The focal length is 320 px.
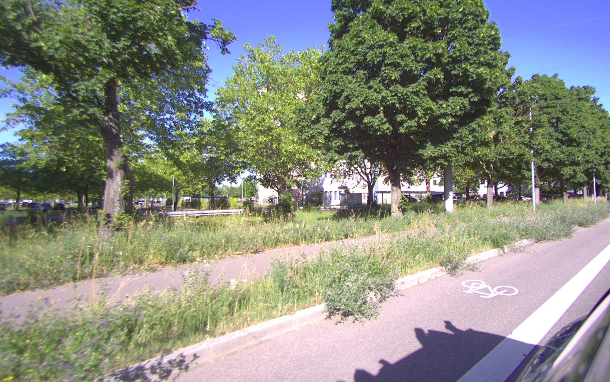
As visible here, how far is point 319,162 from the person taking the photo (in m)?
23.1

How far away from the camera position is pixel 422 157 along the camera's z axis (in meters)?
13.2

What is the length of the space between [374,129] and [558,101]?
2548 cm

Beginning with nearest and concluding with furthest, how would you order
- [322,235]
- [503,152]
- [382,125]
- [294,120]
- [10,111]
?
[322,235] < [382,125] < [294,120] < [10,111] < [503,152]

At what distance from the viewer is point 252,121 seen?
64.3 feet

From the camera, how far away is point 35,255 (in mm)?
5532

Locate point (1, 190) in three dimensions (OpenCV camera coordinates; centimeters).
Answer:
(-6784, 62, 7141)

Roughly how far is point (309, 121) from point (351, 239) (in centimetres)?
613

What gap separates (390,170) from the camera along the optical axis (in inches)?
589

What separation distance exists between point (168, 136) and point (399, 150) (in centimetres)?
1577

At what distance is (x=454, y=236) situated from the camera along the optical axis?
747 cm

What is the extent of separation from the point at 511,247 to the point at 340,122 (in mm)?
7452

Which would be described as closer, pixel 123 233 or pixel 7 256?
pixel 7 256

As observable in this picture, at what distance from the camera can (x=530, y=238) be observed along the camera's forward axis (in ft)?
29.9

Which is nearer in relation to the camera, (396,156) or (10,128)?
(396,156)

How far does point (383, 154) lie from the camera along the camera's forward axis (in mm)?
14310

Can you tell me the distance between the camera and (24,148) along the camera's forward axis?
19740mm

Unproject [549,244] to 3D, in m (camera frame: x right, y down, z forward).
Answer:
(6.97, 1.53, 8.85)

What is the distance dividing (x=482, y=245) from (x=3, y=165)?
81167mm

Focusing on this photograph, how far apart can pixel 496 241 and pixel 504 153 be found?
1340 cm

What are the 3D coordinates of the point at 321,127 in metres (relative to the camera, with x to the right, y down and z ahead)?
(0.87, -2.51, 13.67)

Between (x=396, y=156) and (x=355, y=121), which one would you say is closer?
(x=355, y=121)

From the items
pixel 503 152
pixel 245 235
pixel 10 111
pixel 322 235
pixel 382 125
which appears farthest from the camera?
pixel 503 152
